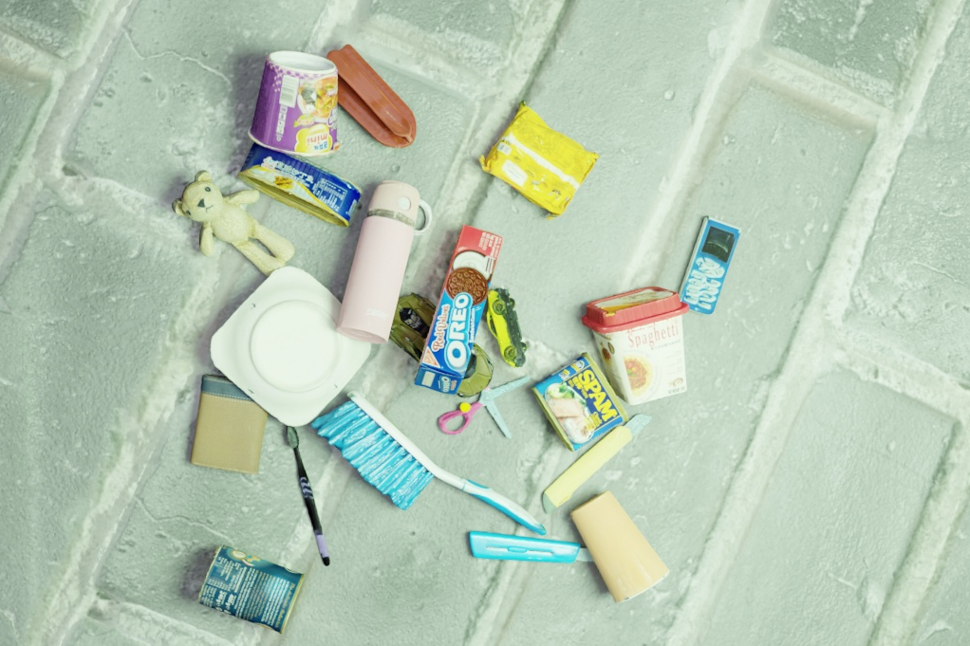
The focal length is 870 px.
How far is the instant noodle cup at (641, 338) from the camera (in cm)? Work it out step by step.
Opposite edges: (634, 289), (634, 404)
Real span across the view ≈ 14.5 cm
Apparent span = 404 - 289 = 115 px
Distance from the camera = focal length · real span / apparent span = 870 · 14.5 / 115 = 109.7 cm
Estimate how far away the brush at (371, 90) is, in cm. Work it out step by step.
Opposite edges: (327, 53), (412, 143)
Real span across the view ≈ 15.4 cm
Apparent span = √((412 - 327)² + (143 - 53)²) = 124 px
Distance from the camera = focal length · real span / apparent span = 870 · 15.4 / 124 = 108.0 cm
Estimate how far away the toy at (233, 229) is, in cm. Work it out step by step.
Opposite edges: (197, 172), (267, 275)
Real span across the view ≈ 15.4 cm
Apparent span = √((267 - 197)² + (275 - 172)²) = 125 px
Distance from the camera = focal length · real span / apparent span = 870 · 15.4 / 125 = 107.2 cm
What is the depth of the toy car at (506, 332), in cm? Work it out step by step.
Opposite edges: (494, 288), (516, 367)
Real span across the view ≈ 10.5 cm
Apparent span = √((516 - 494)² + (367 - 288)²) = 82 px
Distance from the camera = focal length · real span / apparent span = 870 · 10.5 / 82 = 111.4 cm
